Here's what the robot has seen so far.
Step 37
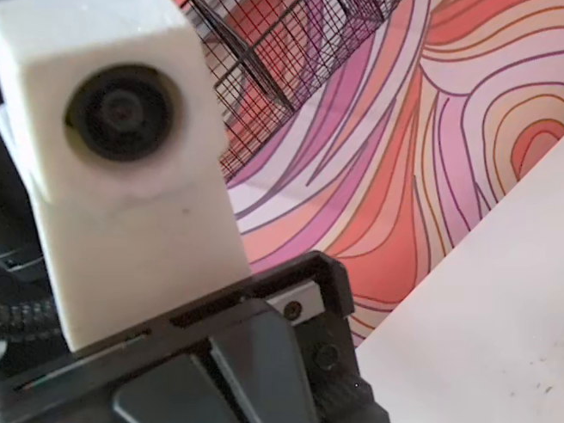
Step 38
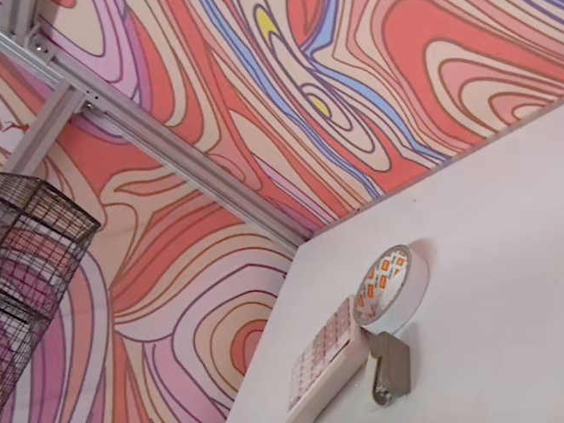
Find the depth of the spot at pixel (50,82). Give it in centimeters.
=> 91.1
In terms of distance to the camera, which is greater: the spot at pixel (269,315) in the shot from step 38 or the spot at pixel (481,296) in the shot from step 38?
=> spot at pixel (269,315) in the shot from step 38
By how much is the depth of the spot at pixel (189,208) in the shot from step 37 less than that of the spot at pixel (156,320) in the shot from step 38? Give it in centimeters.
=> 73.2
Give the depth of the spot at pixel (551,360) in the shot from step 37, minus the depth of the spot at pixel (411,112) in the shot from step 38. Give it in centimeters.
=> -24.0
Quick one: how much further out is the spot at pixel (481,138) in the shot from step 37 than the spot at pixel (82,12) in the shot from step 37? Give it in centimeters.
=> 63.7
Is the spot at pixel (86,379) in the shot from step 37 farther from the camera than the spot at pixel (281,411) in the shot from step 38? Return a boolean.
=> False
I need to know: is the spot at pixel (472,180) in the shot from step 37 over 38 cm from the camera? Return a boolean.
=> True
